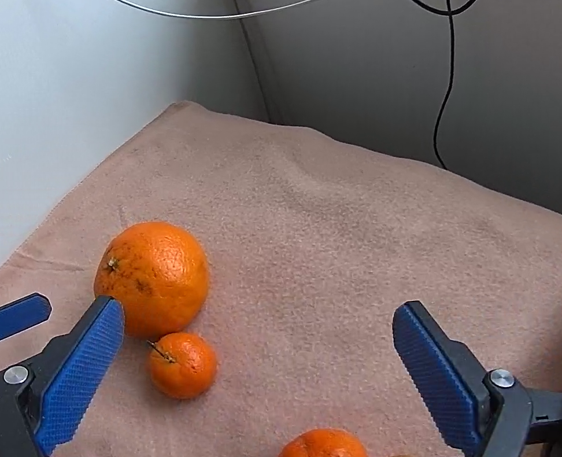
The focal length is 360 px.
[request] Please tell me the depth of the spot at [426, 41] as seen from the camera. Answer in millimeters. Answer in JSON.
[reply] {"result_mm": 292}
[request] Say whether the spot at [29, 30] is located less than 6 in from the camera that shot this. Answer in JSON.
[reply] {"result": false}
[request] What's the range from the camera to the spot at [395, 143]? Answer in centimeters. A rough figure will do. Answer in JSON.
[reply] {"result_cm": 41}
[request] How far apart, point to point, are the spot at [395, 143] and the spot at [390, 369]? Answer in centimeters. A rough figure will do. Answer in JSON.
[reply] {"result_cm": 31}
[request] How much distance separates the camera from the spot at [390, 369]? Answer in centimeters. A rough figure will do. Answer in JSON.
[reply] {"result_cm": 17}
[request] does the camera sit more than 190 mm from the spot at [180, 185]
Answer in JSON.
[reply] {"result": true}
